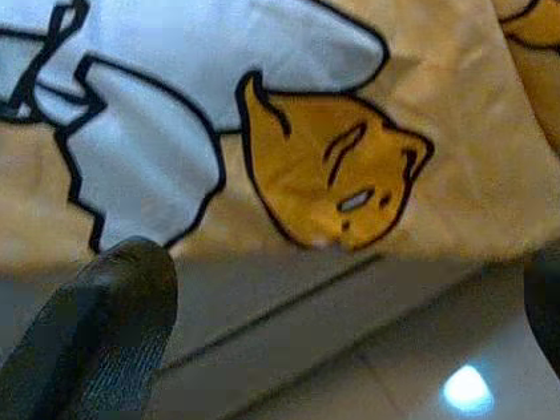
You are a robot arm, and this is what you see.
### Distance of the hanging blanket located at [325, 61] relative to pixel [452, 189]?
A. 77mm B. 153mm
B.

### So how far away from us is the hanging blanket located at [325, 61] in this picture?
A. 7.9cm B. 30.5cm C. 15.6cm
B.

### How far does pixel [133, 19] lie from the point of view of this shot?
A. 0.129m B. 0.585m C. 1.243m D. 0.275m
D.

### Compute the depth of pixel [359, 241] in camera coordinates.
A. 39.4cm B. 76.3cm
A.

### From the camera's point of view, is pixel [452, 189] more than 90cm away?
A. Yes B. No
B.

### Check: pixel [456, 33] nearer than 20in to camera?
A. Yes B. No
A.

